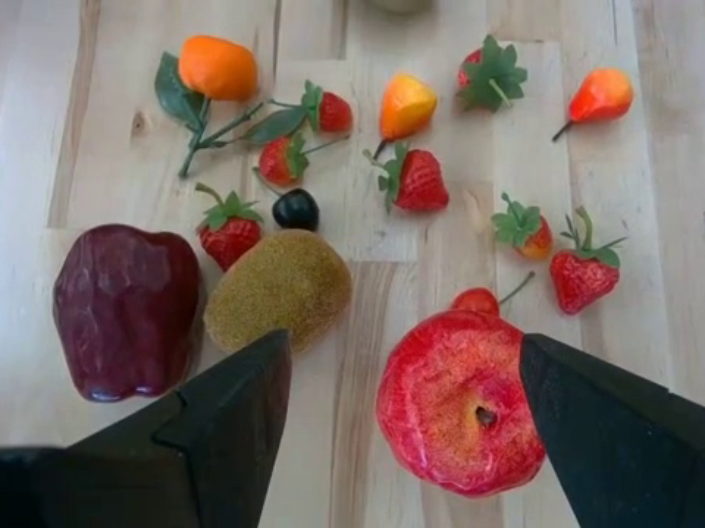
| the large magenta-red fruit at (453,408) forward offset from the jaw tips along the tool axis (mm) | 58 |
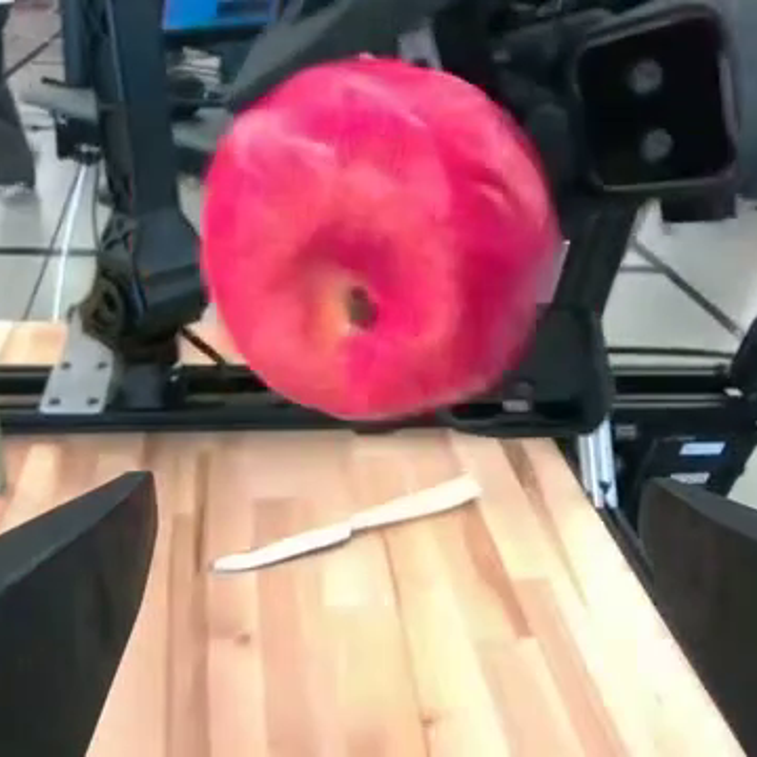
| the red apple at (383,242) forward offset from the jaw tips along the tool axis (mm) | 30 |
